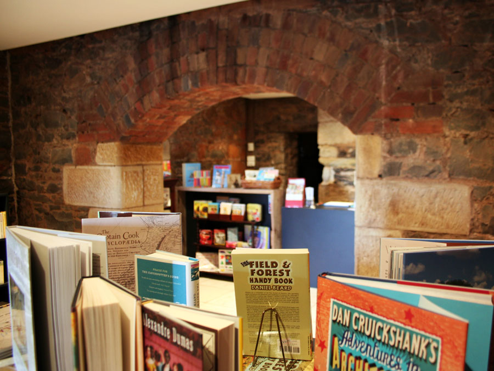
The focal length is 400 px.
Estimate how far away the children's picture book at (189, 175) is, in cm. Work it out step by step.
Opposite edges: (191, 162), (191, 186)
True span ≈ 32.9 cm
Span in pixels = 186 - 162 = 24 px
Distance from the camera = focal length · true span / span in pixels = 400 · 32.9 / 24 = 548.3 cm
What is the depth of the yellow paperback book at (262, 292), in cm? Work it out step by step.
Opposite edges: (275, 249), (275, 357)
True span ≈ 34.6 cm
Span in pixels = 357 - 249 = 108 px
Distance from the camera = focal length · true span / span in pixels = 400 · 34.6 / 108 = 128.1 cm
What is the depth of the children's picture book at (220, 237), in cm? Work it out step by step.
Opposite edges: (219, 229), (219, 246)
True span ≈ 21.2 cm
Span in pixels = 246 - 229 = 17 px
Distance from the camera = focal length · true span / span in pixels = 400 · 21.2 / 17 = 498.8 cm
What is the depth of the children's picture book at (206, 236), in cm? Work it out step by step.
Opposite edges: (205, 229), (205, 244)
True span ≈ 20.0 cm
Span in pixels = 244 - 229 = 15 px
Distance from the camera = focal length · true span / span in pixels = 400 · 20.0 / 15 = 533.3 cm
